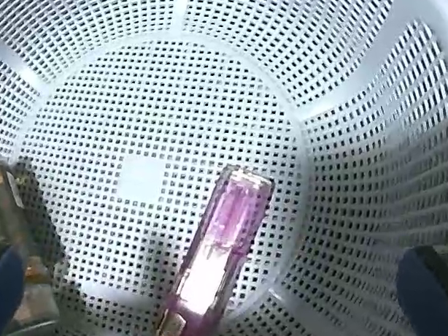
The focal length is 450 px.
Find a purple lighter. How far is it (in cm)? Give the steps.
Position in the image: (217, 257)
Opposite edges: (188, 250), (239, 272)
Size in the image = sqrt((239 - 188)^2 + (272 - 250)^2) = 56 px
True size: about 2.2 cm
Depth = focal length * true size / size in the image = 450 * 2.2 / 56 = 17.7 cm
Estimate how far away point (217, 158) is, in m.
0.19
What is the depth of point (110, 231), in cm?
19.0
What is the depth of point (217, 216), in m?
0.17
